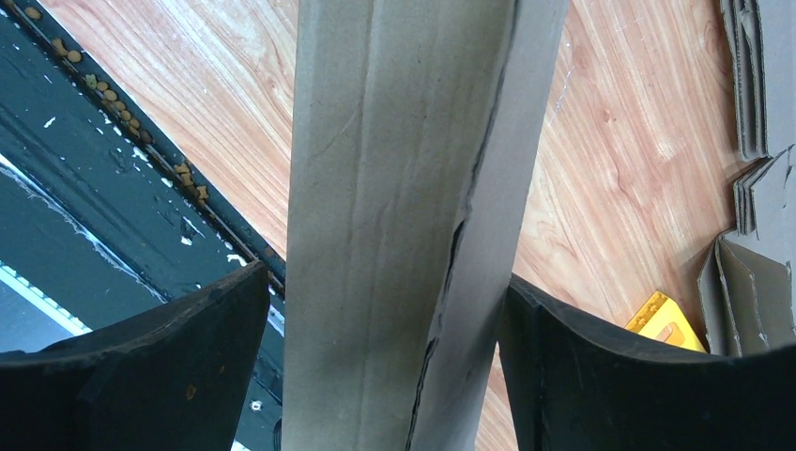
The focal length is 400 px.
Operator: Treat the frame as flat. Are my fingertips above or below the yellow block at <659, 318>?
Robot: above
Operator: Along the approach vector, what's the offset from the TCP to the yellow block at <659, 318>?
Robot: 8.5 centimeters
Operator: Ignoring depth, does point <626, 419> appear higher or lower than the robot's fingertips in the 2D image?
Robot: lower
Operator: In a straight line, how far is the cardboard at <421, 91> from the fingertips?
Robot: 7.4 centimeters
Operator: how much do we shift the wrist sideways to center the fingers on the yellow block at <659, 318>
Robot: 24.8 centimeters right
